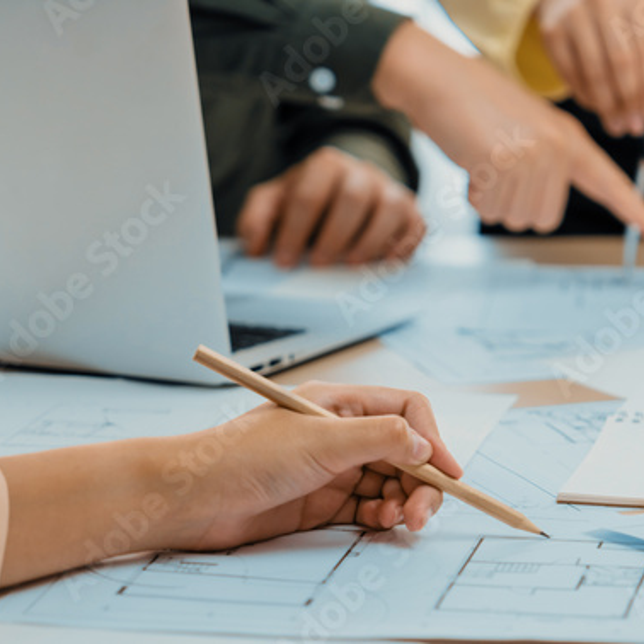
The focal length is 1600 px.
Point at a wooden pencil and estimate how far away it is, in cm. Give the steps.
Position in the image: (322, 411)
Opposite edges: (196, 350), (547, 537)
Apparent span = sqrt((547 - 196)**2 + (537 - 350)**2) = 398 px
Real span ~ 17.6 cm
Depth = focal length * real span / apparent span = 1600 * 17.6 / 398 = 70.8 cm
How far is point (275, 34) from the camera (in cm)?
112.8
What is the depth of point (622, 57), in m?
1.185
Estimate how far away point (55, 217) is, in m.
0.918
